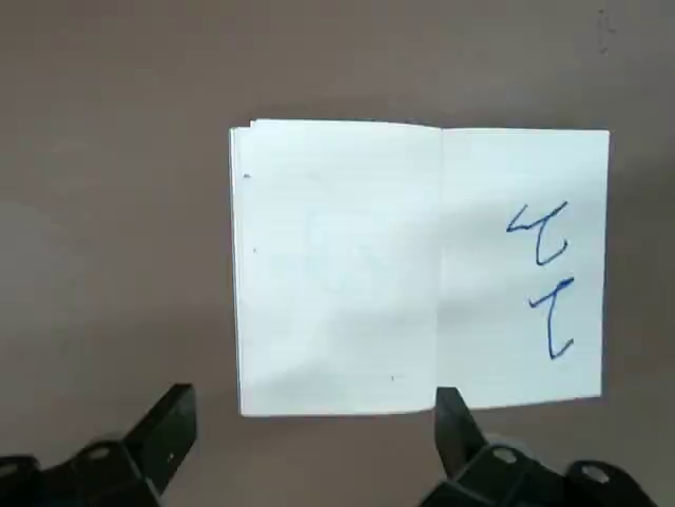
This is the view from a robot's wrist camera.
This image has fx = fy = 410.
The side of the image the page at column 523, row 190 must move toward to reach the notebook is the left.
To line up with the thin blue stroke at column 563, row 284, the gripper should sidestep right.
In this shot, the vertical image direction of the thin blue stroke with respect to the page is down.
